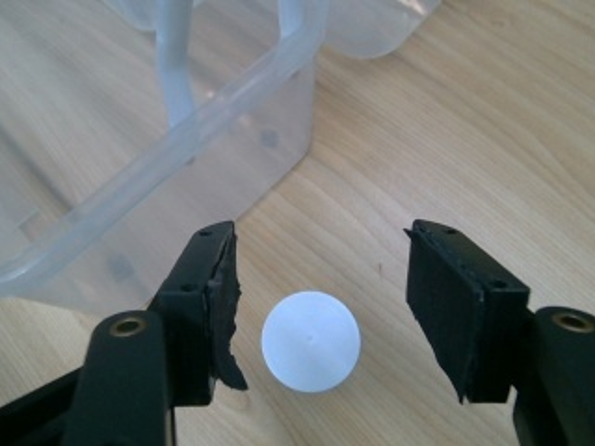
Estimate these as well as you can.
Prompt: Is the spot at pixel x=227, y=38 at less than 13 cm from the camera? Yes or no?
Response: no

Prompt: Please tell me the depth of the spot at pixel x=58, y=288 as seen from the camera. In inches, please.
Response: 6.4 in

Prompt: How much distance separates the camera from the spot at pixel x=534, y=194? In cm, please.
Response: 24.2 cm

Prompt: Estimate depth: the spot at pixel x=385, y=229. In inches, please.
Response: 9.3 in

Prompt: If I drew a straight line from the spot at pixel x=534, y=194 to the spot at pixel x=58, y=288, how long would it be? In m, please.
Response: 0.255 m

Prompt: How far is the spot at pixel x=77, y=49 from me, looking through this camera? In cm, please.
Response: 28.9 cm

